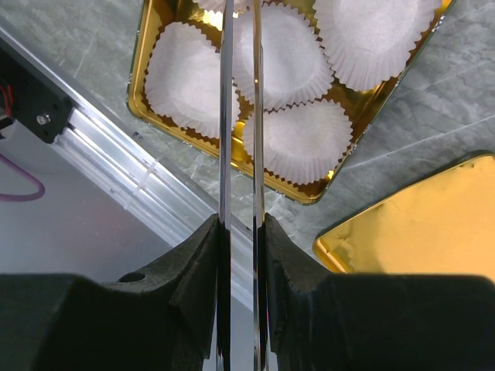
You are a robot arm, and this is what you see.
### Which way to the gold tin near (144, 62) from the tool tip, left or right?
left

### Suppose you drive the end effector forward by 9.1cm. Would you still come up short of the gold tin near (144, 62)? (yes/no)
yes

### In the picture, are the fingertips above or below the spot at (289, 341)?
above

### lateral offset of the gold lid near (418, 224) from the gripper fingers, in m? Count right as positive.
0.154

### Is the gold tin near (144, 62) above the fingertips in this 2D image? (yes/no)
yes

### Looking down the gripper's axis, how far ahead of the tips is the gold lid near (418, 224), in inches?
2.6

